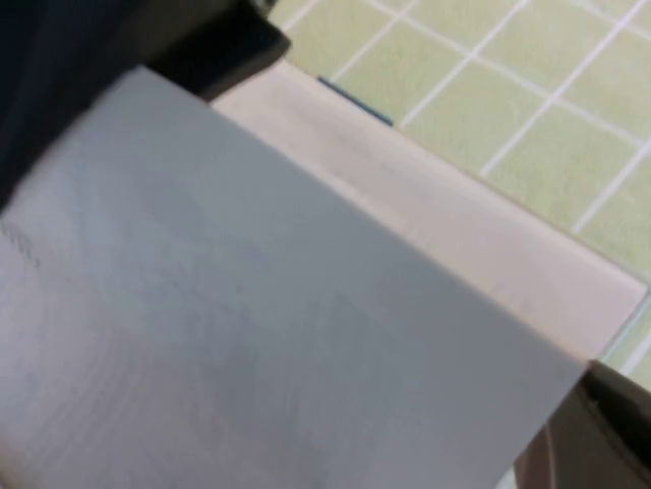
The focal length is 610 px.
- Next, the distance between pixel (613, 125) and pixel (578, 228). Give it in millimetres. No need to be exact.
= 55
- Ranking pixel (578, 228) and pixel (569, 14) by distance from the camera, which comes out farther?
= pixel (569, 14)
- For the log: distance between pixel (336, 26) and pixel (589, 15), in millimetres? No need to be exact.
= 126
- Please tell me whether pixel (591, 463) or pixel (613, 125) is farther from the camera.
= pixel (613, 125)
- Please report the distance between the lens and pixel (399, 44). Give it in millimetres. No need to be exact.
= 315
